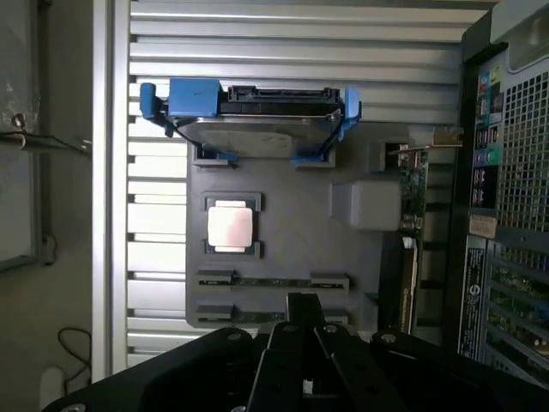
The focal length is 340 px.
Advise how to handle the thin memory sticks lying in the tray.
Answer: Hold them by the edges.
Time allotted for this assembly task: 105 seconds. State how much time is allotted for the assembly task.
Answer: The assembly task is allotted 105 seconds.
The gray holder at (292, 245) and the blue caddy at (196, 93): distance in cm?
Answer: 19.2
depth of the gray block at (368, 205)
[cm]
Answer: 19.3
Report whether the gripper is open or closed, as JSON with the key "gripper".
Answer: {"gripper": "closed"}
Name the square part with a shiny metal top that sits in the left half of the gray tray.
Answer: A computer processor (CPU).
